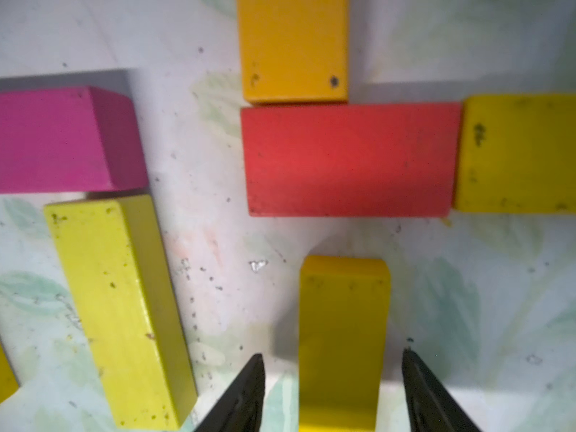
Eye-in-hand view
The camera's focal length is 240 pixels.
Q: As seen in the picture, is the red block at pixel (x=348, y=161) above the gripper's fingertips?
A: yes
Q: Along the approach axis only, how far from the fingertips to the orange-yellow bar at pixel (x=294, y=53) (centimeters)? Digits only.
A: 1.2
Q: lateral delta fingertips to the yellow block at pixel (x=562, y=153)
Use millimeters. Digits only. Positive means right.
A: 58
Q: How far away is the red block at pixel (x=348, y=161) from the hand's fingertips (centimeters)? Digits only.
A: 7.1
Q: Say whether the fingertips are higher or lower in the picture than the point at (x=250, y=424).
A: higher
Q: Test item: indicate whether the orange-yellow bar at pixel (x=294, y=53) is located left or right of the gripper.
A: left
